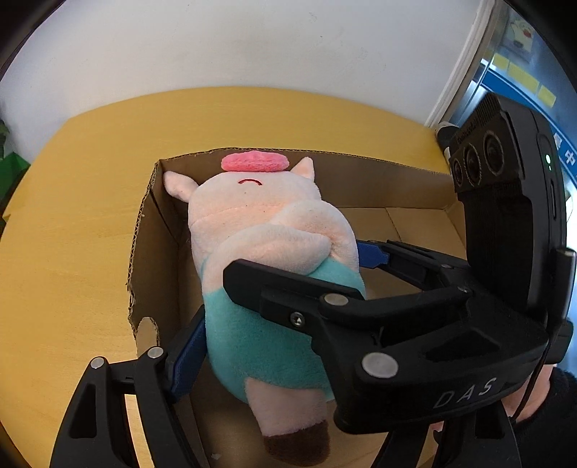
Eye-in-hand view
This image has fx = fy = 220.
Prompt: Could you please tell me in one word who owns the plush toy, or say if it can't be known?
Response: Unknown

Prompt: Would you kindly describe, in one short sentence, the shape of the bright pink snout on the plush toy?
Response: The snout is a flattened oval.

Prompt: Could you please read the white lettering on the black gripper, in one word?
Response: DAS

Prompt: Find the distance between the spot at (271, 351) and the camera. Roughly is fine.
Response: 8 cm.

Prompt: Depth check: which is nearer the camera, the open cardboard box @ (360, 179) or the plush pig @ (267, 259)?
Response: The plush pig.

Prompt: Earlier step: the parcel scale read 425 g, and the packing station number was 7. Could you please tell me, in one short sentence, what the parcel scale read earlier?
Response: The parcel scale read 425 g.

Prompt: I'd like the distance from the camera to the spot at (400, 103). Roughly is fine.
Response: 61 cm.

